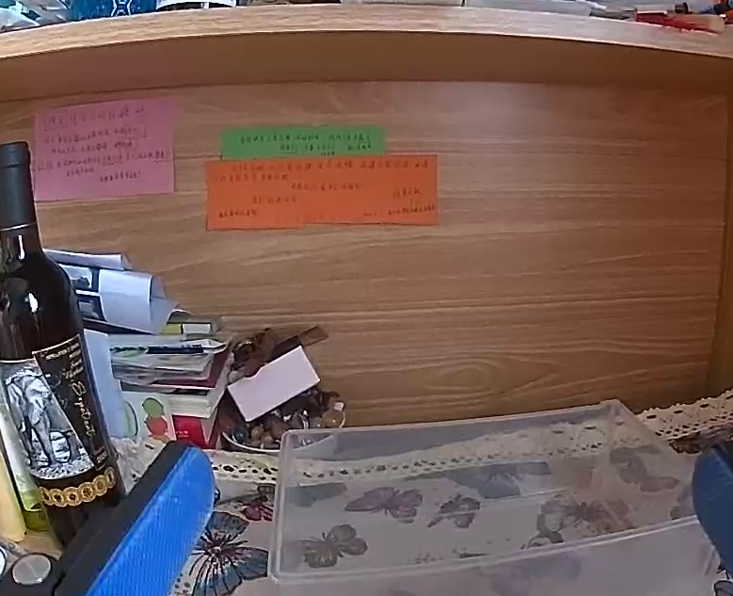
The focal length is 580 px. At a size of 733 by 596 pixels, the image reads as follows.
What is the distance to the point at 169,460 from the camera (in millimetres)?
105

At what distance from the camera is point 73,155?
47.7 cm

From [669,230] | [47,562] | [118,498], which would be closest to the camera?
[47,562]

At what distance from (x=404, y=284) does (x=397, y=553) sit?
24.6 centimetres

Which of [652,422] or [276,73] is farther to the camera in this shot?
[652,422]

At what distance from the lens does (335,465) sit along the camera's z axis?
1.482ft

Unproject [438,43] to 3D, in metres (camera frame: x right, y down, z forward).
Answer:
(0.038, -0.146, 0.308)

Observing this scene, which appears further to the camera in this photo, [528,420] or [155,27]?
[528,420]

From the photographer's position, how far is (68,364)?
34.1cm

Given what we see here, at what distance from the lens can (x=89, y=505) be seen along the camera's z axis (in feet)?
1.17

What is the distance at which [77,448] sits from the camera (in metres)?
0.35

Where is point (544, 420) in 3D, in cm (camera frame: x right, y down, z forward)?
(13.1, 9.3, 41.3)

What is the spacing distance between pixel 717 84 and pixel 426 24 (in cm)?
31.8

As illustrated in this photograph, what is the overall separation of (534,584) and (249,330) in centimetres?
34.8

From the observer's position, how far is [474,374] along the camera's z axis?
55.3cm

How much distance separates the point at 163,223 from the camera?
50.1 centimetres

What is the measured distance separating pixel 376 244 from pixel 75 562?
455 mm

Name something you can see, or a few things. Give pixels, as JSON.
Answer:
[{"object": "clear plastic bin", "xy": [483, 522]}]
